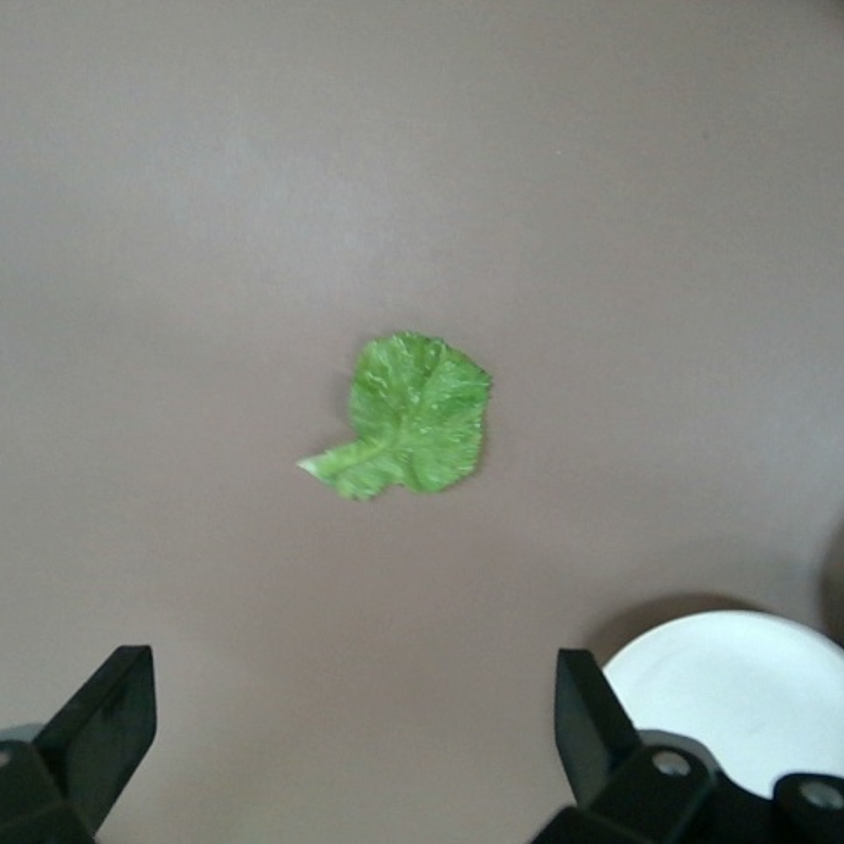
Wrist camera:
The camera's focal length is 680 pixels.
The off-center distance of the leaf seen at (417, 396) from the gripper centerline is 2.5 centimetres right.
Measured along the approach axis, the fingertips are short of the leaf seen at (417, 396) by 38.1 centimetres.
